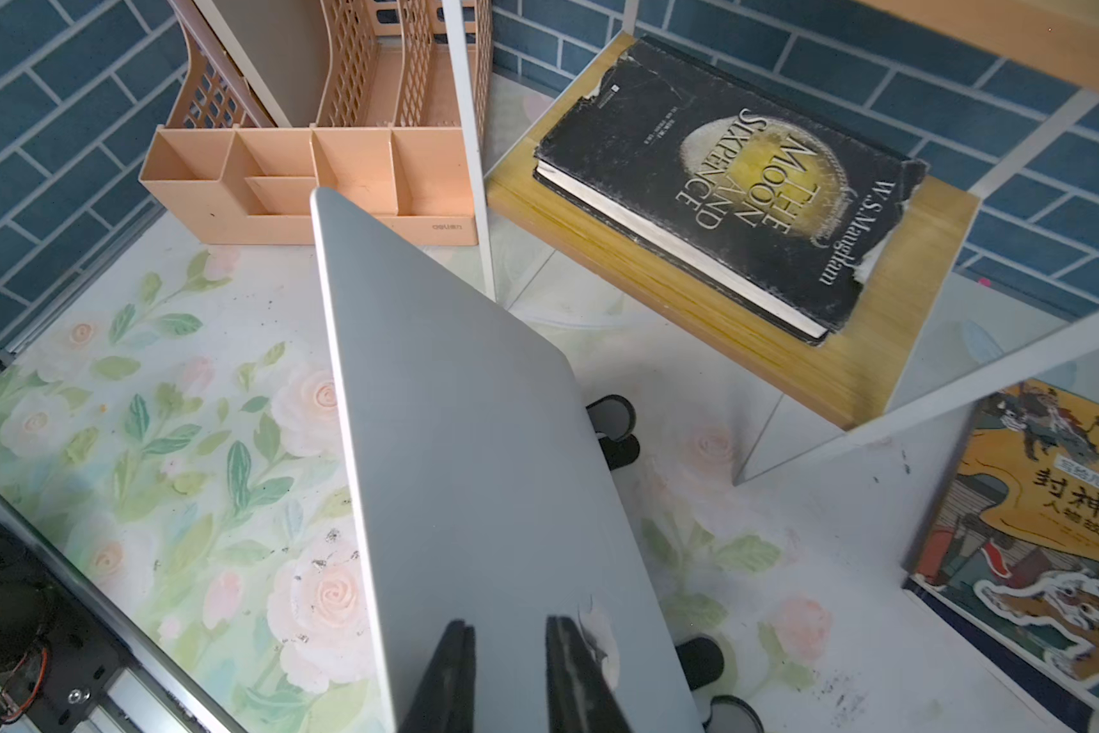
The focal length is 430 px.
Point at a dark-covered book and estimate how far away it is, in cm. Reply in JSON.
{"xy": [738, 185], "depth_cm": 28.5}
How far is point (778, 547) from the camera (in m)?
0.384
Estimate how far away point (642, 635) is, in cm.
21.1
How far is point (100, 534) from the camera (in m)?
0.405
